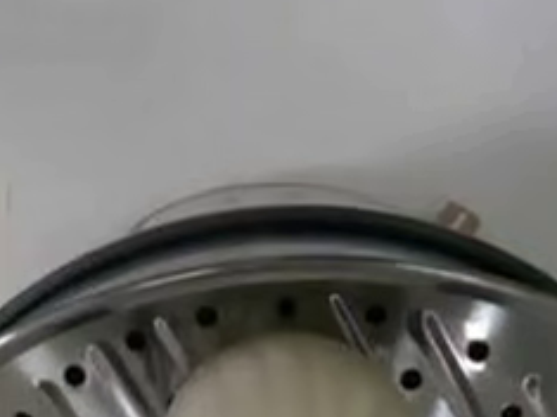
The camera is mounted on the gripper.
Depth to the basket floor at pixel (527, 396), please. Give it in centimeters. 24.9 cm
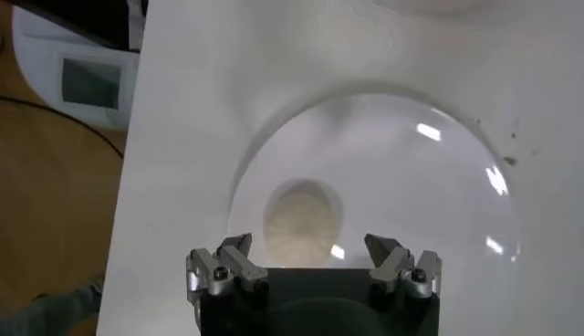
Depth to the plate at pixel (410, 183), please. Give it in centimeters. 34.2 cm
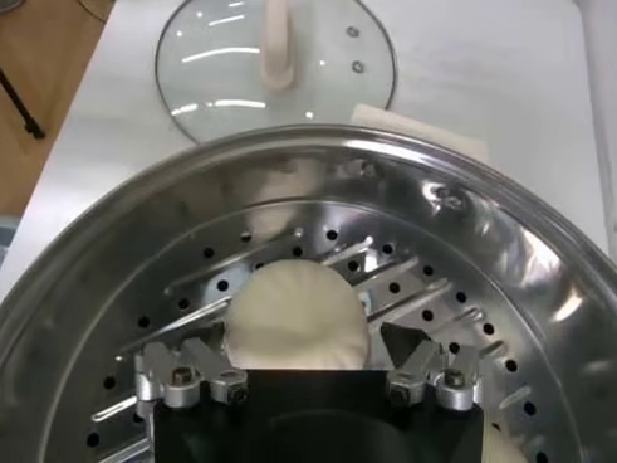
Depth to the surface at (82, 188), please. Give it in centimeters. 42.2 cm
